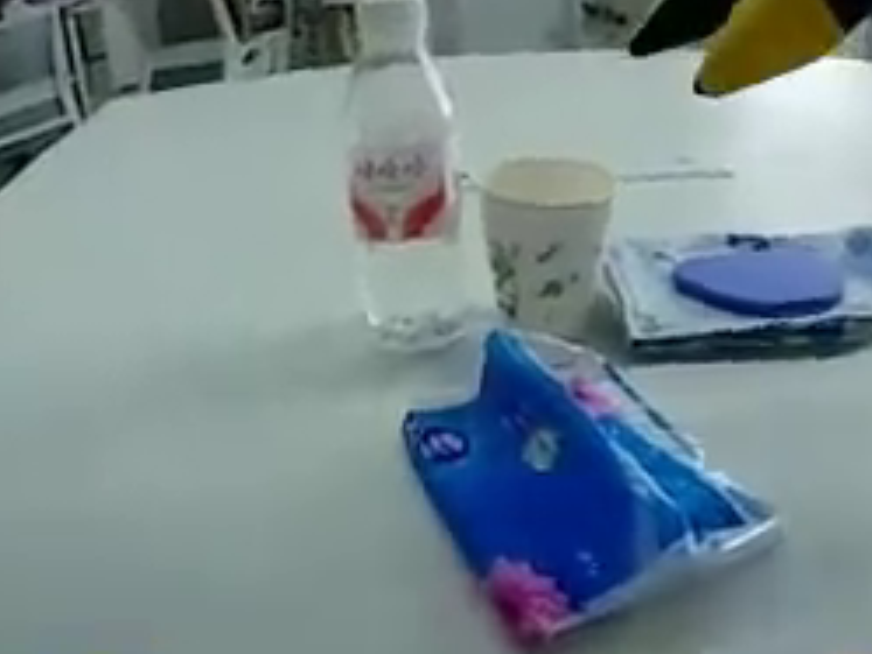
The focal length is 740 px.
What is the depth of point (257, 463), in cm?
30.9
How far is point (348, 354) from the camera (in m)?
0.38
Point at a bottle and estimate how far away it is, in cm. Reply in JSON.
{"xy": [404, 215], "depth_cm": 33.8}
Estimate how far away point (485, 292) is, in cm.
43.4
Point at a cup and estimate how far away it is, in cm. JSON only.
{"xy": [544, 208], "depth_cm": 33.6}
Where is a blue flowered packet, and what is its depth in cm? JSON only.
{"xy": [576, 505], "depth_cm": 26.4}
